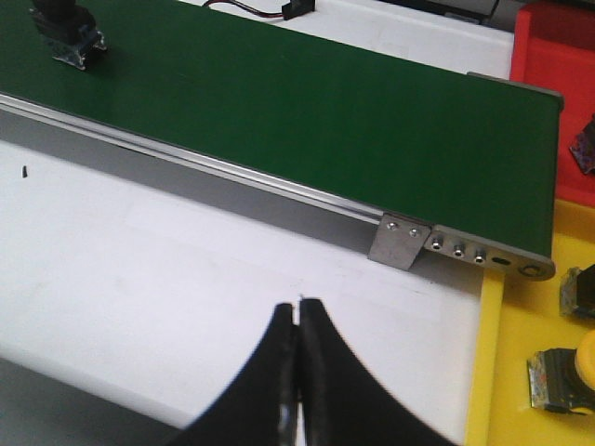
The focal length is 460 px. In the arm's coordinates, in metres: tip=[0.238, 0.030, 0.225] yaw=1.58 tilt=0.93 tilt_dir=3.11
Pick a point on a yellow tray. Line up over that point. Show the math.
Yellow tray: pixel (522, 322)
Spot straight below the gripper: (290, 443)
Offset right in the image ≈ 0.172 m
Offset up in the image ≈ 0.078 m
Image right, in the arm's axes = (cos(yaw), sin(yaw)) = (cos(1.58), sin(1.58)) = (-0.009, 1.000)
Image up, in the arm's axes = (-sin(yaw), cos(yaw)) = (-1.000, -0.009)
Move = offset right * image right + offset up * image up = 0.172 * (-0.009, 1.000) + 0.078 * (-1.000, -0.009) = (-0.080, 0.171) m
Goal = tip + move = (0.238, 0.030) + (-0.080, 0.171) = (0.158, 0.201) m
Length of the move = sqrt((-0.080)^2 + 0.171^2) = 0.189 m
Lined up already (within 0.02 m)? 0.189 >= 0.02, so no
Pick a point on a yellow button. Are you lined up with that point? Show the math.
Yellow button: pixel (586, 352)
Spot straight below the gripper: (290, 443)
Offset right in the image ≈ 0.163 m
Offset up in the image ≈ 0.035 m
Image right, in the arm's axes = (cos(yaw), sin(yaw)) = (cos(1.58), sin(1.58)) = (-0.009, 1.000)
Image up, in the arm's axes = (-sin(yaw), cos(yaw)) = (-1.000, -0.009)
Move = offset right * image right + offset up * image up = 0.163 * (-0.009, 1.000) + 0.035 * (-1.000, -0.009) = (-0.036, 0.163) m
Goal = tip + move = (0.238, 0.030) + (-0.036, 0.163) = (0.202, 0.193) m
Length of the move = sqrt((-0.036)^2 + 0.163^2) = 0.167 m
Lined up (within 0.02 m)? 0.167 >= 0.02, so no
